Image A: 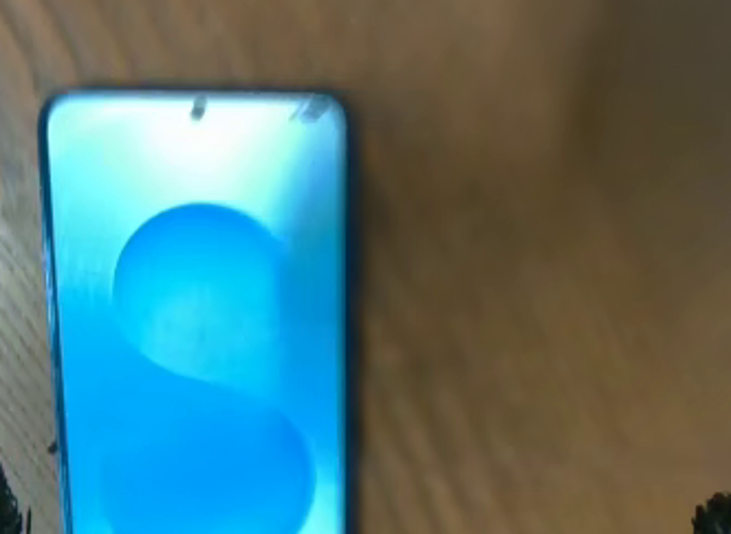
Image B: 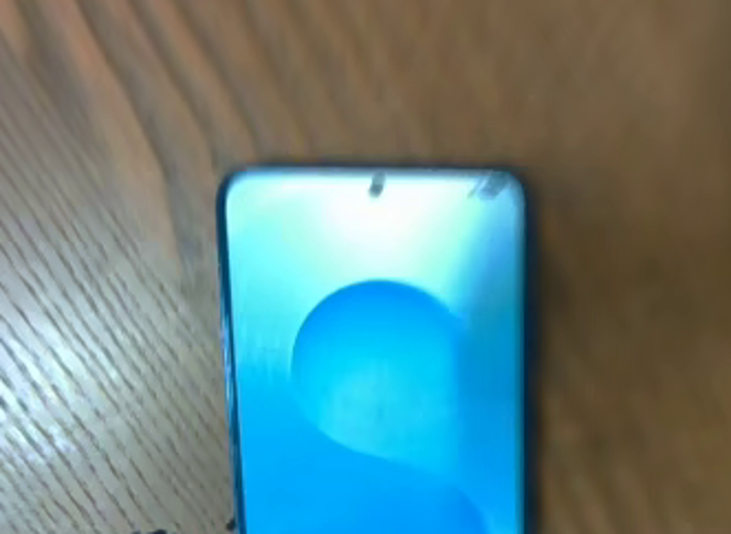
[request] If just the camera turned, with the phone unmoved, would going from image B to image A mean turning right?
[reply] Yes.
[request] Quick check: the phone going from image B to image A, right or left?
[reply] Left.
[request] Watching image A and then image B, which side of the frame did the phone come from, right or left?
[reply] Left.
